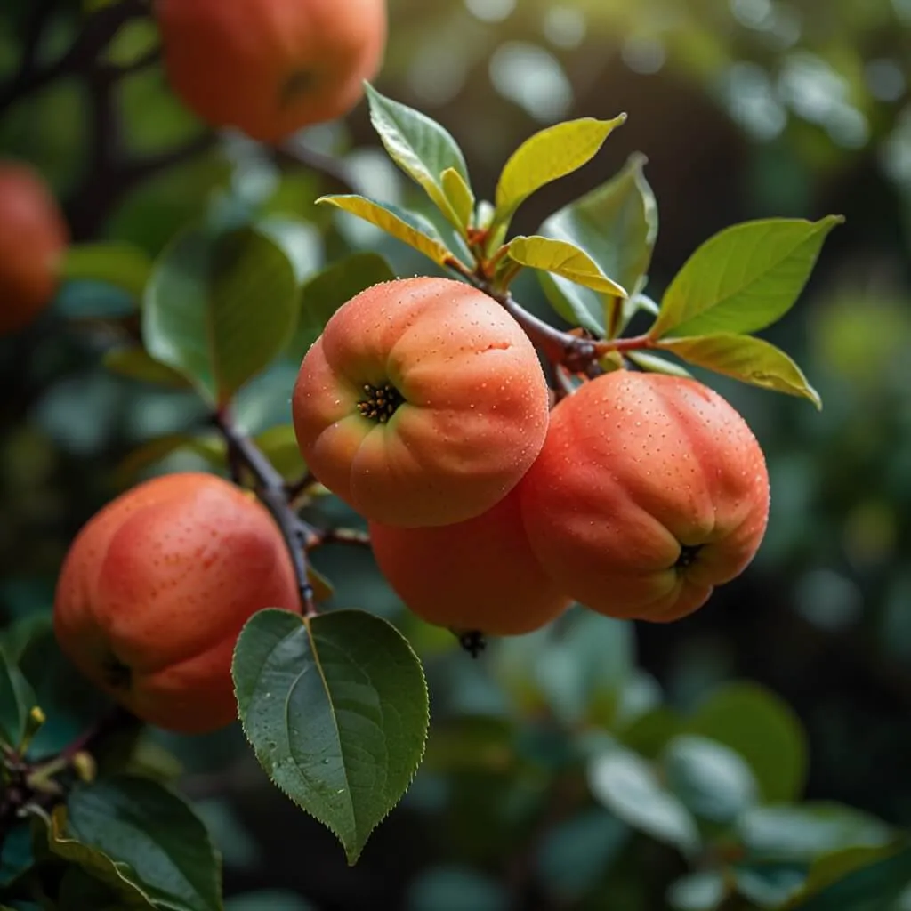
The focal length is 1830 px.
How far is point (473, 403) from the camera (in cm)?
43.5
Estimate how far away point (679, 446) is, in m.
0.457
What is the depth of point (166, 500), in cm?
50.5
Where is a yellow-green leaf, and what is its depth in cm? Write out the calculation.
Location: (743, 277)
Edges: (651, 330), (842, 219)
Size in the image = √((842 - 651)² + (330 - 219)²) = 221 px
Real size ≈ 6.1 cm
Distance = focal length × real size / size in the image = 1830 × 6.1 / 221 = 50.5 cm
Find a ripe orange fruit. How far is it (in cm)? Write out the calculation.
Location: (171, 596)
Edges: (126, 707), (218, 478)
Size in the image = √((218 - 126)² + (707 - 478)²) = 247 px
Real size ≈ 6.7 cm
Distance = focal length × real size / size in the image = 1830 × 6.7 / 247 = 49.6 cm
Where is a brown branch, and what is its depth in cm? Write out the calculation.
Location: (274, 503)
Edges: (223, 411), (316, 613)
Size in the image = √((316 - 223)² + (613 - 411)²) = 222 px
Real size ≈ 6.5 cm
Distance = focal length × real size / size in the image = 1830 × 6.5 / 222 = 53.6 cm
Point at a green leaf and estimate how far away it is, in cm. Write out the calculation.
Location: (334, 713)
Edges: (286, 611), (377, 823)
Size in the image = √((377 - 286)² + (823 - 611)²) = 231 px
Real size ≈ 6.0 cm
Distance = focal length × real size / size in the image = 1830 × 6.0 / 231 = 47.5 cm
